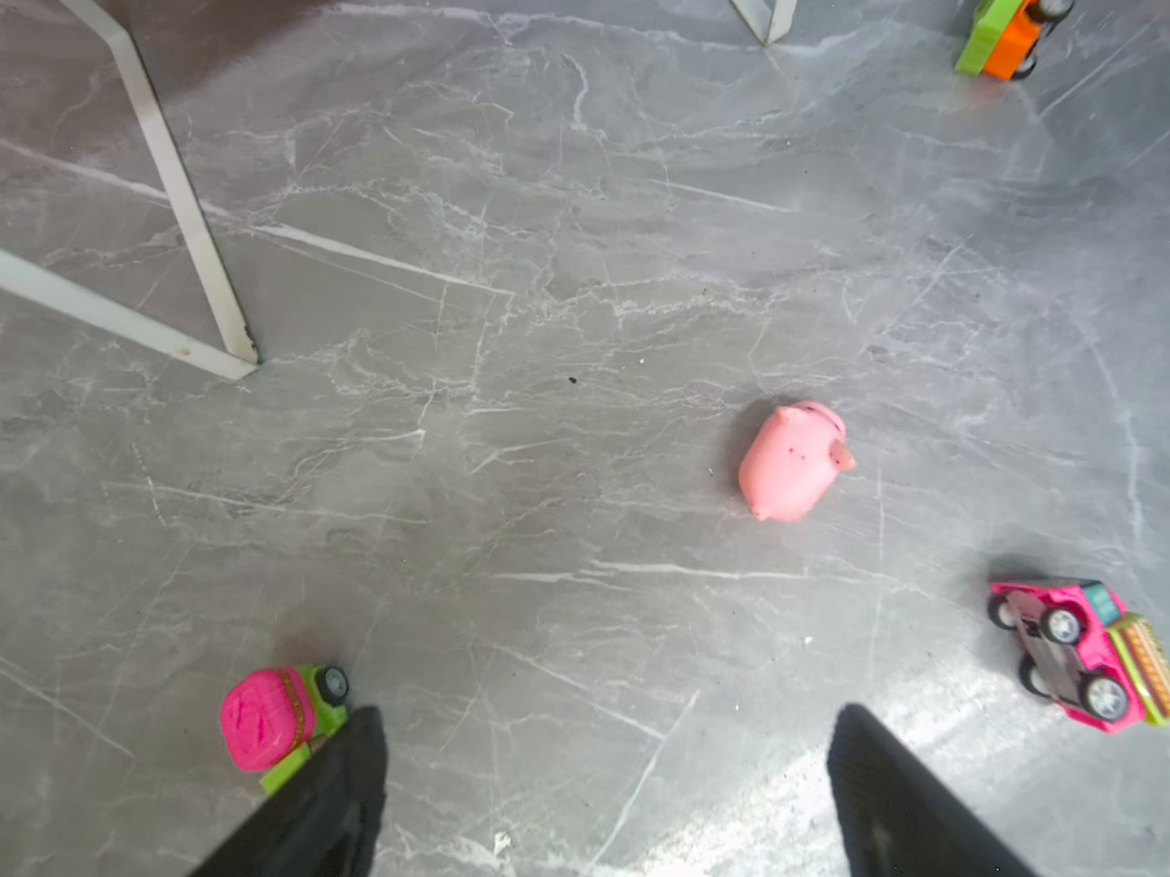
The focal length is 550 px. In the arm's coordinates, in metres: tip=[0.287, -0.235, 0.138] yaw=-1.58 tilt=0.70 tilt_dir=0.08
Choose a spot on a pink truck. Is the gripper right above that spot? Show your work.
Pink truck: at (1084, 665)
Spot straight below the gripper: (631, 640)
Gap right in the picture ≈ 0.147 m
Gap up in the picture ≈ -0.004 m
Picture right, in the arm's axes = (cos(yaw), sin(yaw)) = (cos(-1.58), sin(-1.58)) = (-0.009, -1.000)
Picture up, in the arm's axes = (-sin(yaw), cos(yaw)) = (1.000, -0.009)
Move = gap right × picture right + gap up × picture up = 0.147 × (-0.009, -1.000) + (-0.004) × (1.000, -0.009) = (-0.005, -0.147) m
New position = tip + move = (0.287, -0.235) + (-0.005, -0.147) = (0.282, -0.382) m
Length of the move = √((-0.005)² + (-0.147)²) = 0.147 m
Lined up (within 0.02 m)? 0.147 ≥ 0.02, so no
